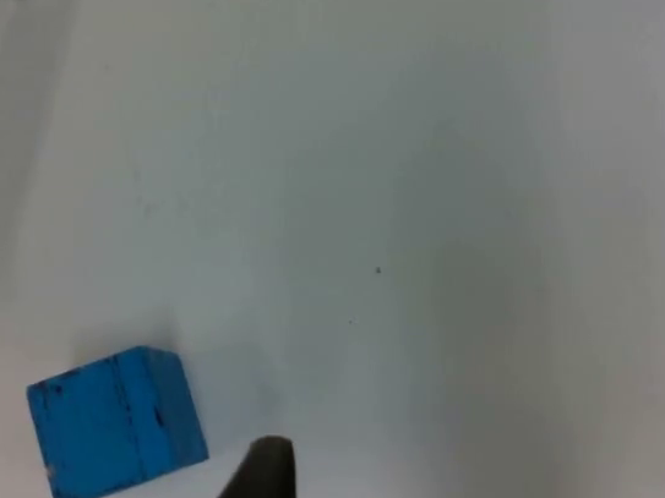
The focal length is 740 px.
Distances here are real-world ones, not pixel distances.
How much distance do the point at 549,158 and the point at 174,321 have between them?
0.608 feet

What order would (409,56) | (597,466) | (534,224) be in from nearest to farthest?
(597,466) < (534,224) < (409,56)

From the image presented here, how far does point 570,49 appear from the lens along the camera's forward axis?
35.4 cm

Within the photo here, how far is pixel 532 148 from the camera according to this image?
13.53 inches

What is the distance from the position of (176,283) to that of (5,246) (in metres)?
0.085

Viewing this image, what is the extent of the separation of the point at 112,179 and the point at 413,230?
14.5 centimetres

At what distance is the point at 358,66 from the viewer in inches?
14.22

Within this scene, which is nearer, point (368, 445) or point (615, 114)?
point (368, 445)

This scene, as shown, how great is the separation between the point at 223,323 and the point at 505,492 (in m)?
0.142

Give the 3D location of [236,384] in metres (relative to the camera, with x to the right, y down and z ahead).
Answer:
(-0.043, 0.061, 0.329)

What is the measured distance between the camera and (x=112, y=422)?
0.930 ft

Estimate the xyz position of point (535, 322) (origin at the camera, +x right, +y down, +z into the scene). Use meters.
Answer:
(0.088, 0.032, 0.324)

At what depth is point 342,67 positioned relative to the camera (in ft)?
1.187

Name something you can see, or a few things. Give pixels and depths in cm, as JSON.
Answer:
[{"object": "block", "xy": [114, 427], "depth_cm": 28.3}]

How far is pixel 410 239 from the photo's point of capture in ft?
1.110

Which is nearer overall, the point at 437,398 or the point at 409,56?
the point at 437,398

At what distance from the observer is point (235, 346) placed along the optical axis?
334mm

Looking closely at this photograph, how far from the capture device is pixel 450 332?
32.7 centimetres
